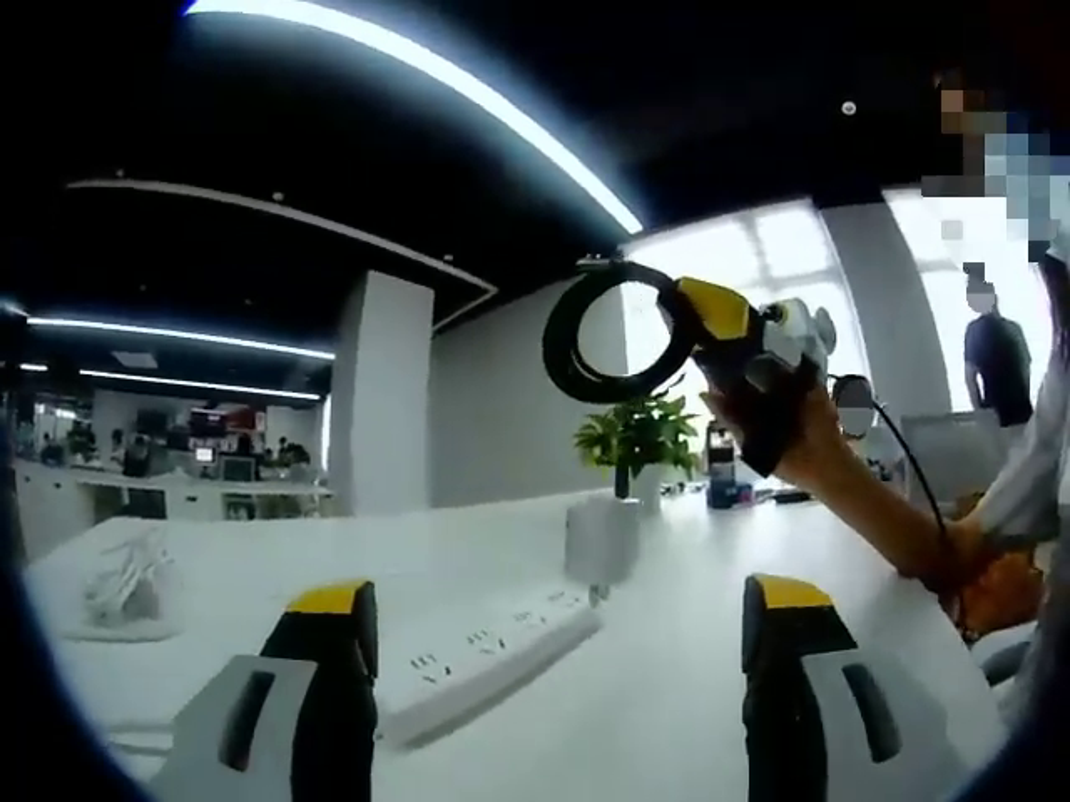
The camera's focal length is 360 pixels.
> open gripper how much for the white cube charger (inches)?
1.5 inches
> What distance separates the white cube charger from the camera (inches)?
6.9 inches
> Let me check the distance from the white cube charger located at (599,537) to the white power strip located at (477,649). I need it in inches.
4.3 inches
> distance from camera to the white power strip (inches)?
7.2 inches
